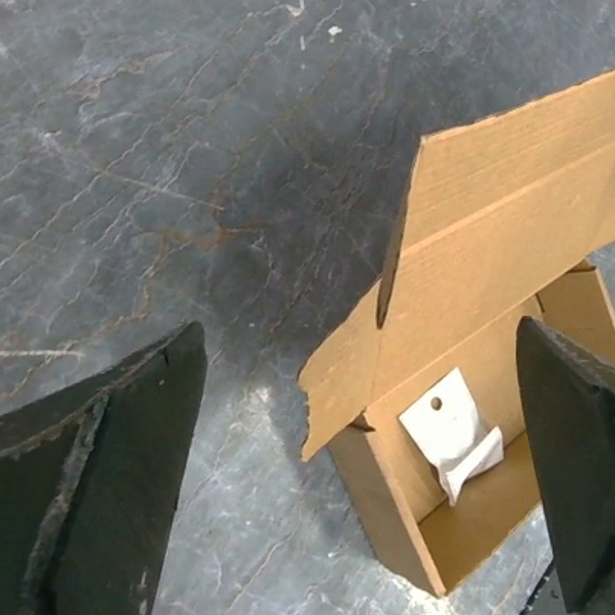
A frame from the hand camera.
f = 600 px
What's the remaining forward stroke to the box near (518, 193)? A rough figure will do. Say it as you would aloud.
Nine centimetres
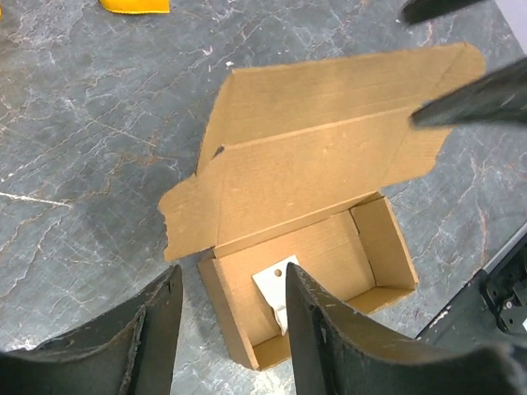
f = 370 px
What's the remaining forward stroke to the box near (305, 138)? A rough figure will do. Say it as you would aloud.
Twelve centimetres
